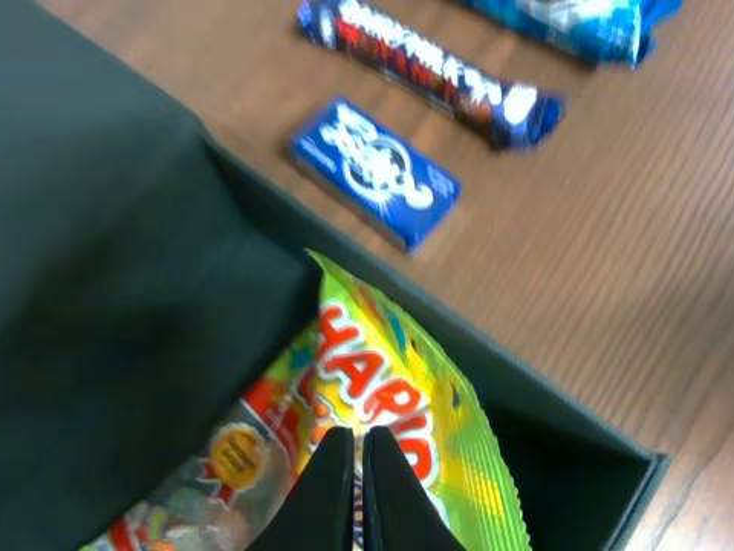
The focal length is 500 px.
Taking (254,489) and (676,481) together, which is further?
(676,481)

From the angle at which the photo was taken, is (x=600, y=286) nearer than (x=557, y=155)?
Yes

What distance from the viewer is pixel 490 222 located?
247 mm

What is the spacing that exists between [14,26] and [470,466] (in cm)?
22.6

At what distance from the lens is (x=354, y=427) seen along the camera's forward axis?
0.17 m

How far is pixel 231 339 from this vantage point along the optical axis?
22.3 centimetres

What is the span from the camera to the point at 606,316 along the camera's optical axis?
232 mm

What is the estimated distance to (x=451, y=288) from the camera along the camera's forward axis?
0.774 feet

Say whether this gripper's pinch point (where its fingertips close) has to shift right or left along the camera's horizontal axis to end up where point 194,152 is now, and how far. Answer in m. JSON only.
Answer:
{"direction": "left", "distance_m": 0.055}

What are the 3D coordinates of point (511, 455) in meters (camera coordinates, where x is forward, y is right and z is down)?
(0.198, 0.057, 0.072)

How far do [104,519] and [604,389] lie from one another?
22.0 centimetres

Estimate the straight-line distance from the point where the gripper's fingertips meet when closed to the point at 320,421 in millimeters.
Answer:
86

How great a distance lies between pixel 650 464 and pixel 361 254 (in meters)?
0.10

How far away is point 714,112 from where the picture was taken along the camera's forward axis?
0.876 feet

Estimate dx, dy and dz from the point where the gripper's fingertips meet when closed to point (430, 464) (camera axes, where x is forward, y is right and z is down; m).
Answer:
(0.072, 0.024, 0.030)

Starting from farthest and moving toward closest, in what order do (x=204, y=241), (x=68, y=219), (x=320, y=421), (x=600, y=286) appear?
(x=600, y=286)
(x=204, y=241)
(x=320, y=421)
(x=68, y=219)

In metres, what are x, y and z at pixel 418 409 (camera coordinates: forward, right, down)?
(0.176, 0.018, 0.047)

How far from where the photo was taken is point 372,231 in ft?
0.80

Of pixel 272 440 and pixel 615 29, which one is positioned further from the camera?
pixel 615 29

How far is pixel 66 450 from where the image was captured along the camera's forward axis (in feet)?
0.65

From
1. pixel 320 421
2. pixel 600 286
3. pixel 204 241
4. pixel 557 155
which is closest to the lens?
pixel 320 421

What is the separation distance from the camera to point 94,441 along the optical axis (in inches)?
8.03

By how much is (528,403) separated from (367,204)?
111 millimetres

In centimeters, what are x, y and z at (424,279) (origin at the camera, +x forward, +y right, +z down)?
(23.7, 2.7, 0.2)

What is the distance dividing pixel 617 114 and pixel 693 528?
200 millimetres

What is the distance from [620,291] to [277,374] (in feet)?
0.53

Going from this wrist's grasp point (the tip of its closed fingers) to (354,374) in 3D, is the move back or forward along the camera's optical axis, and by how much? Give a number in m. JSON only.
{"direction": "forward", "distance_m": 0.086}
